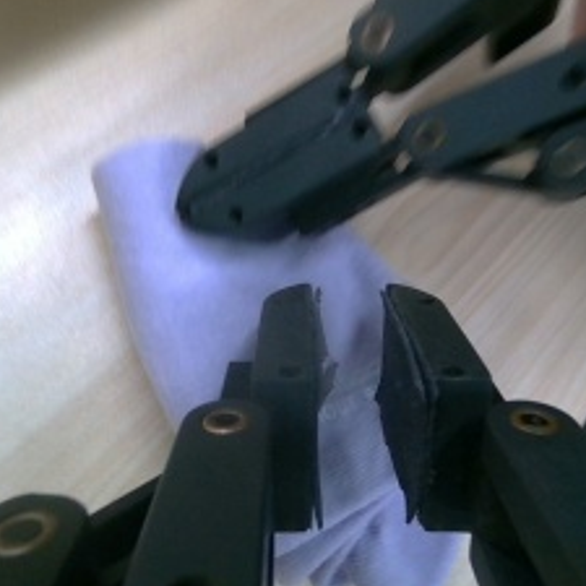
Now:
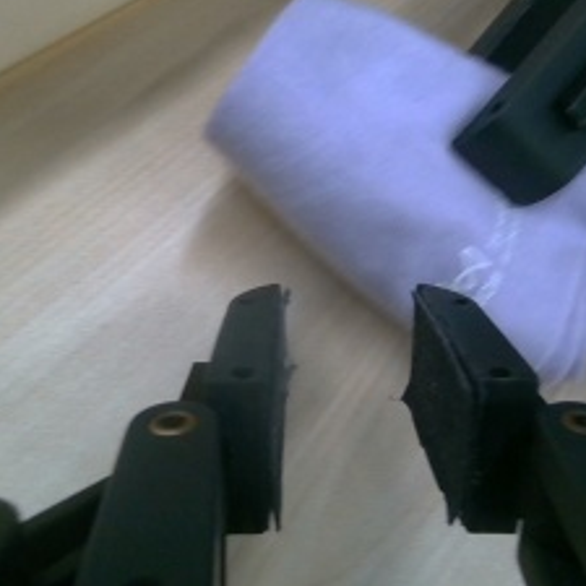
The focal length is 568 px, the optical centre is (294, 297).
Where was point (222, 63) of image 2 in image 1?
[135, 16]
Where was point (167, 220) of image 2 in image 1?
[57, 184]
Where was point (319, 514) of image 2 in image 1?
hidden
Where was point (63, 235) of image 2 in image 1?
out of view
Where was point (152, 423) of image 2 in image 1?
on the gripper
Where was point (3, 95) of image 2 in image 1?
out of view
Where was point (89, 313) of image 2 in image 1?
out of view
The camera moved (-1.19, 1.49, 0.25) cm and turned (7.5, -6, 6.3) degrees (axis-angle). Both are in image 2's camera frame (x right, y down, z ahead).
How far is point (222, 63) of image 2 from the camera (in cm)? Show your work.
Same point in image 1: (135, 16)
Lens distortion: small
With the camera's turn undone = (135, 16) rotated by (-7.5, 6, -6.3) degrees = (180, 123)
Disparity in y = 123 - 63 = 60 px
Pixels from centre = 123 - 297 = -174 px
Depth = (focal length * move down - pixels from centre * move ahead) / disparity = (568 * 1.49 - (-174) * 0.25) / 60 = (846.32 - (-43.5)) / 60 = 889.82 / 60 = 14.8 cm
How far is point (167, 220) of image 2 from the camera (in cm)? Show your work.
Same point in image 1: (57, 184)
Lens distortion: small
With the camera's turn undone = (57, 184) rotated by (-7.5, 6, -6.3) degrees = (121, 284)
Disparity in y = 284 - 220 = 64 px
Pixels from centre = 284 - 297 = -13 px
Depth = (focal length * move down - pixels from centre * move ahead) / disparity = (568 * 1.49 - (-13) * 0.25) / 64 = (846.32 - (-3.25)) / 64 = 849.57 / 64 = 13.3 cm
